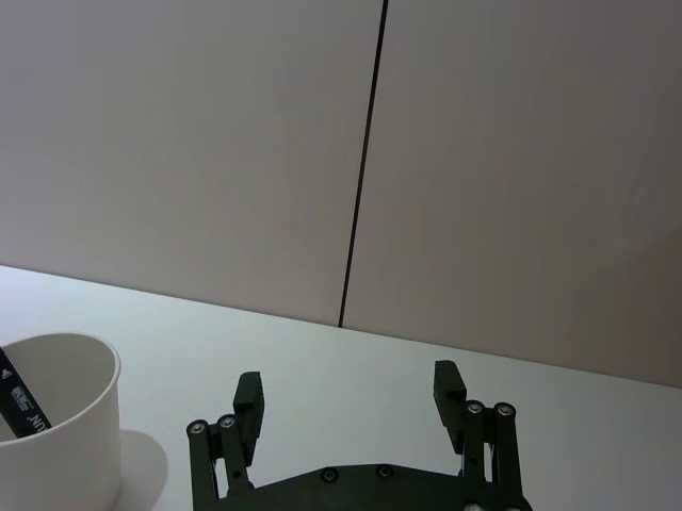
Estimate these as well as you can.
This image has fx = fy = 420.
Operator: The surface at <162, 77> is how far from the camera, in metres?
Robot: 0.393 m
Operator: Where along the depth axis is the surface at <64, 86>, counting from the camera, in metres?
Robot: 0.412 m
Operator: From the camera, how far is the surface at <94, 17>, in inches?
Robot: 14.9 in
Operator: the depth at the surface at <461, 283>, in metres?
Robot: 0.438 m
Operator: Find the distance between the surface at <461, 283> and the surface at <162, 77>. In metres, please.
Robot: 0.358 m
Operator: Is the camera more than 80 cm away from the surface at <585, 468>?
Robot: No
